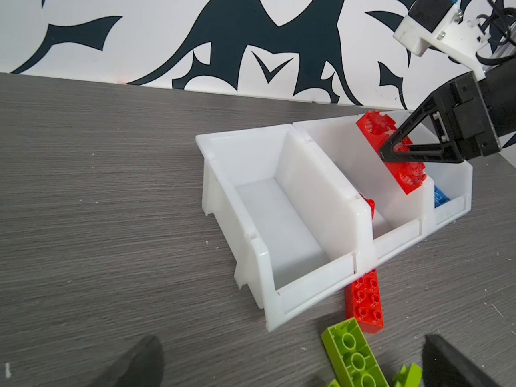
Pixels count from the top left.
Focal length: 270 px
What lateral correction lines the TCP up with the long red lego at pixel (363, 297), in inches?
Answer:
For the long red lego at pixel (363, 297): 3.2 inches to the right.
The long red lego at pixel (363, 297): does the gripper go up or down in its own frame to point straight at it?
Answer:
To aim directly at the long red lego at pixel (363, 297), the end effector must shift, in its own frame, down.
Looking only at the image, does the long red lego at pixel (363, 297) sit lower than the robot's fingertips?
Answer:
No.
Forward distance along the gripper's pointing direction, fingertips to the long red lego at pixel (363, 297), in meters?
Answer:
The long red lego at pixel (363, 297) is 0.142 meters ahead.
